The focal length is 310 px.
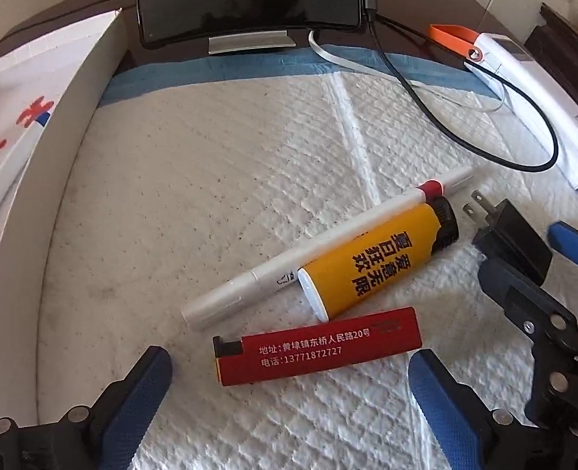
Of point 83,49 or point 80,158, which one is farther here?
point 83,49

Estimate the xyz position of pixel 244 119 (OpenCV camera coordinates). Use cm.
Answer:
(-2.4, -6.4, 16.1)

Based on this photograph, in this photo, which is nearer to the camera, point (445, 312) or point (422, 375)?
point (422, 375)

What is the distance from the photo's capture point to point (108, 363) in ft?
0.34

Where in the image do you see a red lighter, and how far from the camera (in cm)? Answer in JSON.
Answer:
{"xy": [319, 347], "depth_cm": 10.3}

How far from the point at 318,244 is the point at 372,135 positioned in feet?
0.26

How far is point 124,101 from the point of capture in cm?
16.7

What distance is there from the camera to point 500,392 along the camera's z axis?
107 millimetres

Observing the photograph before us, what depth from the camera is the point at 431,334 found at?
0.12 metres

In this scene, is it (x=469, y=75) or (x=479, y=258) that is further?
(x=469, y=75)

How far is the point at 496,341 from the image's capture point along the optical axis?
118 millimetres

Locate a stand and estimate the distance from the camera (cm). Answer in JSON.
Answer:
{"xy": [252, 42], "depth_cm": 17.8}

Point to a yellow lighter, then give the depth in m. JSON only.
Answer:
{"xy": [379, 265], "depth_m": 0.115}

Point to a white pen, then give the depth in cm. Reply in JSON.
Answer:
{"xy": [324, 250], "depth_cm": 12.0}

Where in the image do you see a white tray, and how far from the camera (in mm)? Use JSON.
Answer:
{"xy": [59, 155], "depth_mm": 127}

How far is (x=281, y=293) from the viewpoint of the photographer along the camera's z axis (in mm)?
122

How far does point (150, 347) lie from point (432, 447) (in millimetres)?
123

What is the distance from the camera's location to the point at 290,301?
12.1 centimetres

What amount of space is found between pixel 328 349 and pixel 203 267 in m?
0.06

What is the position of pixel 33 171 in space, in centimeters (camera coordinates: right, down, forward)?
(-11.6, -3.4, 10.3)

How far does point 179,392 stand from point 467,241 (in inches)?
5.95

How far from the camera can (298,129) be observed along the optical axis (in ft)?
0.52
